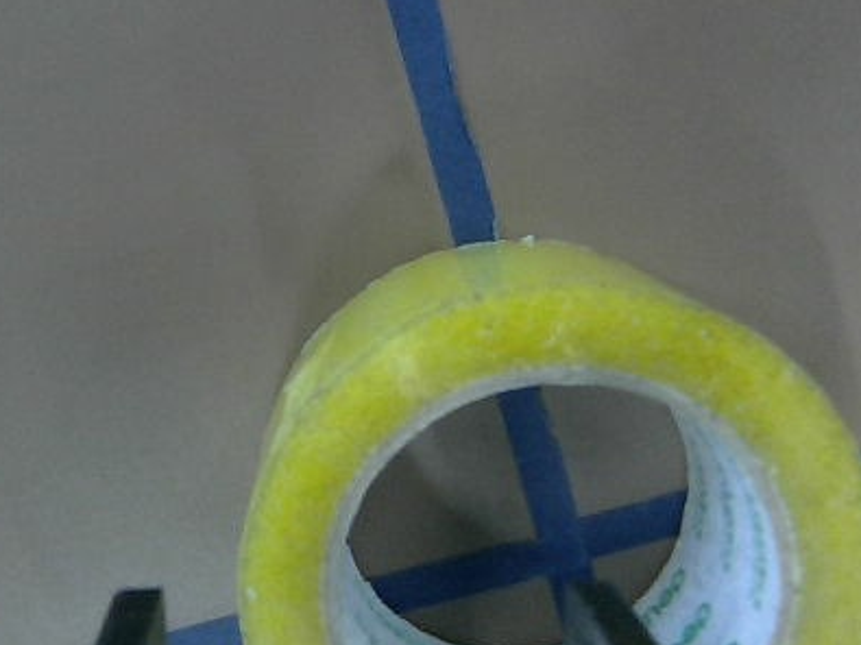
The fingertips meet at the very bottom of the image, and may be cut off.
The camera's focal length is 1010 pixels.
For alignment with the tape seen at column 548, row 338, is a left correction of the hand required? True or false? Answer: False.
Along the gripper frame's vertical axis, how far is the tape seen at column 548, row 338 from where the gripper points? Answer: The gripper should go 0.045 m up.
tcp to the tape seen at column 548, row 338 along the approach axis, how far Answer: 0.015 m from the fingertips.
